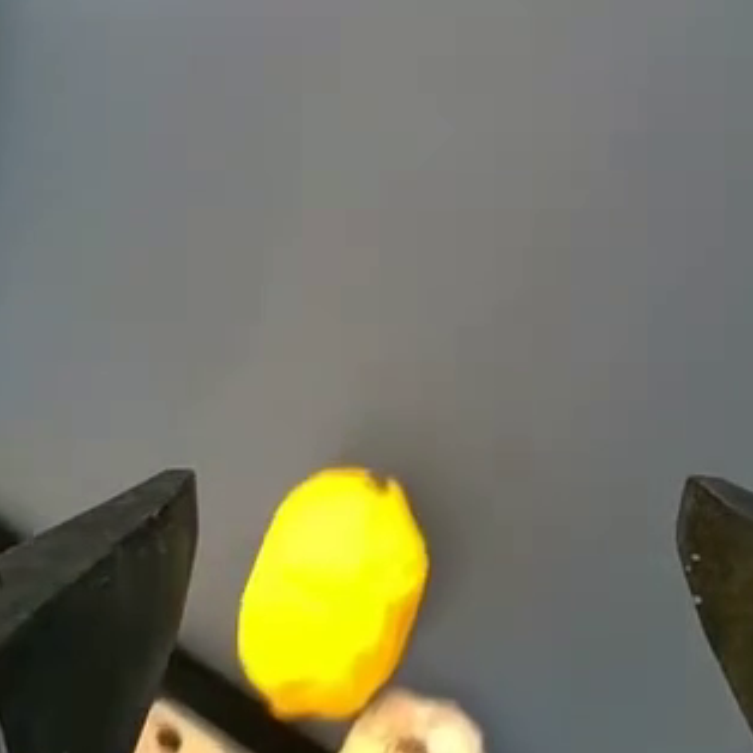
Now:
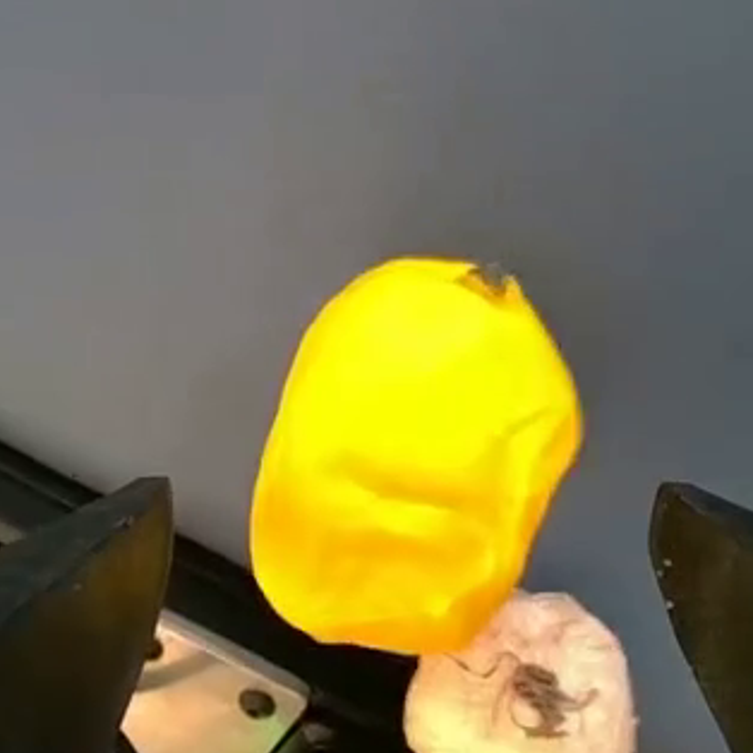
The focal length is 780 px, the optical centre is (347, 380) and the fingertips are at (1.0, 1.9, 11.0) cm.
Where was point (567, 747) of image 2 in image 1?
out of view
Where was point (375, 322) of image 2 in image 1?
[311, 502]
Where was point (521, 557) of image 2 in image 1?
[397, 651]
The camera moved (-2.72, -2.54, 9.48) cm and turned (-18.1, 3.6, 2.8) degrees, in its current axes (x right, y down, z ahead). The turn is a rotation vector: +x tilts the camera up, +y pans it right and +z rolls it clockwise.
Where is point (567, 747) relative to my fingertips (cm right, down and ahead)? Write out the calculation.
Same point in image 1: out of view, so can't triangulate
Depth: about 13.6 cm
Right of the camera = (x - centre x) * depth / focal length = (567 - 347) * 13.6 / 780 = 3.8 cm
Down from the camera = (y - centre y) * depth / focal length = (747 - 380) * 13.6 / 780 = 6.4 cm
From the fingertips = (right, down, depth) - fingertips = (3.8, 6.4, 13.6) - (1.0, 1.9, 11.0) = (2.8, 4.5, 2.6) cm
Between the fingers? no
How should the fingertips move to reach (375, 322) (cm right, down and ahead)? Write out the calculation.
Same point in image 1: (311, 502)
Lens distortion: small
With the camera's turn undone = (311, 502) rotated by (18.1, -3.6, -2.8) degrees = (261, 256)
Disparity in x = 261 - 375 = -114 px
Pixels from centre = 261 - 347 = -86 px
Depth = (focal length * move right - pixels from centre * move ahead) / disparity = (780 * (-2.72) - (-86) * 9.48) / (-114) = (-2121.6 - (-815.28)) / (-114) = -1306.32 / (-114) = 11.5 cm
Right of the camera = (x - centre x) * depth / focal length = (375 - 347) * 11.5 / 780 = 0.4 cm
Down from the camera = (y - centre y) * depth / focal length = (322 - 380) * 11.5 / 780 = -0.9 cm
From the fingertips = (right, down, depth) - fingertips = (0.4, -0.9, 11.5) - (1.0, 1.9, 11.0) = (-0.6, -2.8, 0.5) cm
Between the fingers? no
